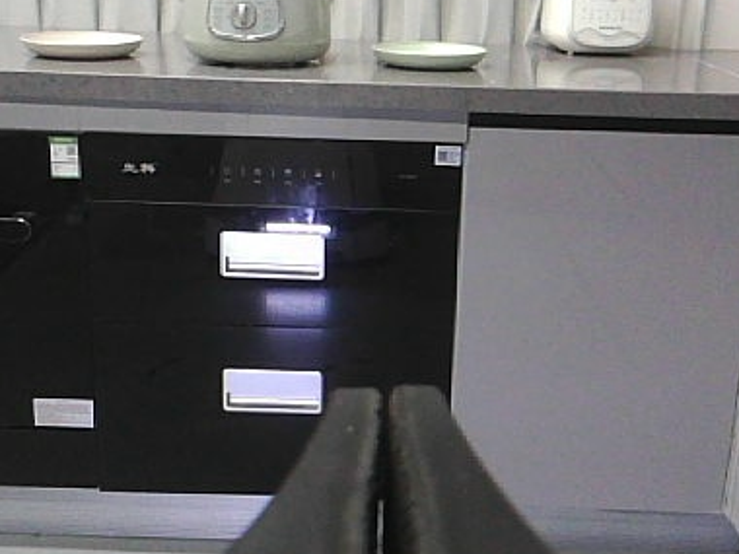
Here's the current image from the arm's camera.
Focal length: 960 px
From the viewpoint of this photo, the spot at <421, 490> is 9 cm away.
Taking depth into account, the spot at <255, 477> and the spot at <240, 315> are 30 cm apart.
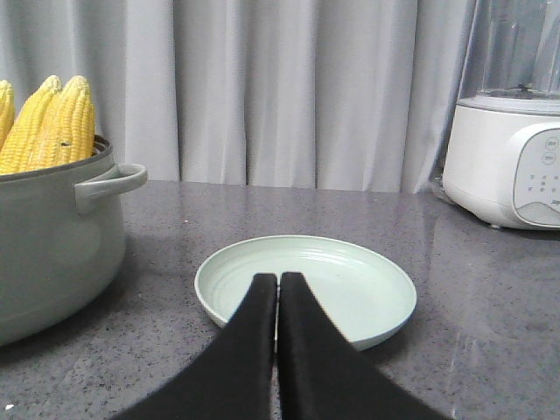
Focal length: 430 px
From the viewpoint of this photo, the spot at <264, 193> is 75 cm away.
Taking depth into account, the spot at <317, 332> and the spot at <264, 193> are 67 cm apart.
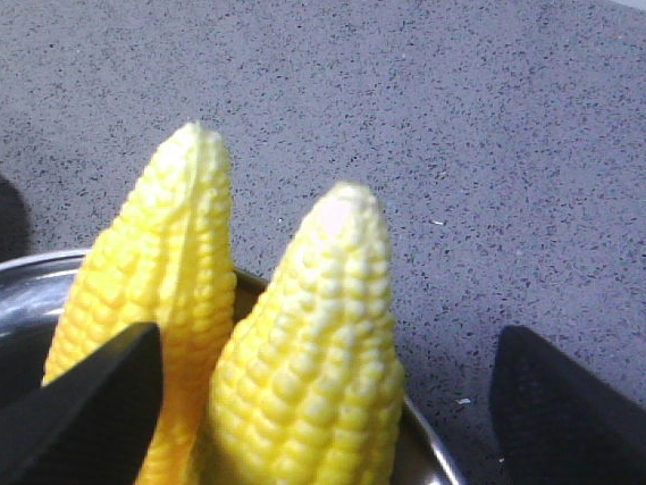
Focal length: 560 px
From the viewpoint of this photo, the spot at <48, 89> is 43 cm away.
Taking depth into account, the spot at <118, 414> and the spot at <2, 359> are 11 cm apart.
